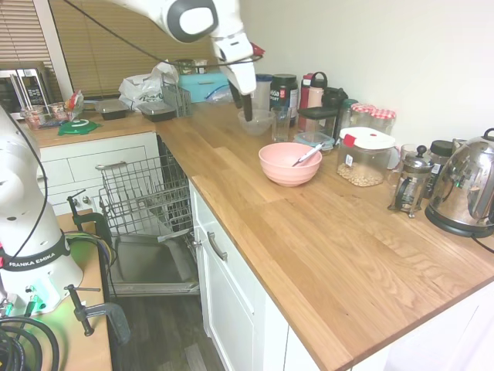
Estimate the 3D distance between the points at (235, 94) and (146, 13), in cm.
29.1
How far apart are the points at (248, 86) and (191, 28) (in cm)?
16.9
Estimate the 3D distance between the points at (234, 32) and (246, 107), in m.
0.181
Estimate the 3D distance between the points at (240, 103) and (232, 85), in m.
0.059
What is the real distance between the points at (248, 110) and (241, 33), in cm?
18.3
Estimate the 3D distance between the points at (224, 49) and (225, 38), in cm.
2.9
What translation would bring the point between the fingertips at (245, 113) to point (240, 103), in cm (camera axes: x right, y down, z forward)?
-1.4, -3.5, 2.2
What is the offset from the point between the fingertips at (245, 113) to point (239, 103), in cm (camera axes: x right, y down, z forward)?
-1.6, -3.5, 2.1
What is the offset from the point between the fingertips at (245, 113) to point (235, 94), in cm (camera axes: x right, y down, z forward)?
-2.9, -5.3, 0.1
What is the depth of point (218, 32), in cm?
66.8
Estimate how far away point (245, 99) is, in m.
0.757
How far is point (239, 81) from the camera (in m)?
0.685
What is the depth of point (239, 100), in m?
0.863
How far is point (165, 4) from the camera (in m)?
0.631
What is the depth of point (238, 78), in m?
0.682
